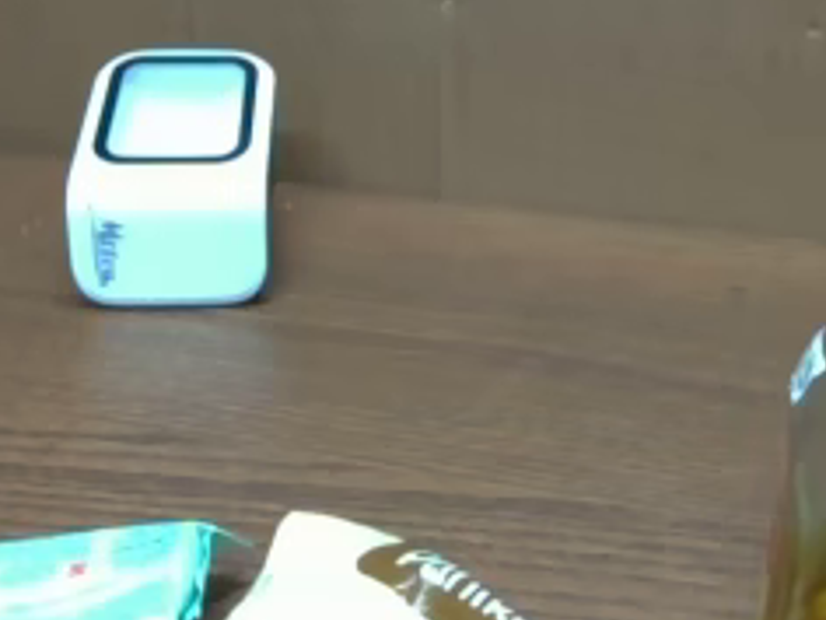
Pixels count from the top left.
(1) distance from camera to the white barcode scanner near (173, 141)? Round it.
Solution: 21 in
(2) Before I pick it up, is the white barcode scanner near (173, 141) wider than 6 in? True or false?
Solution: false
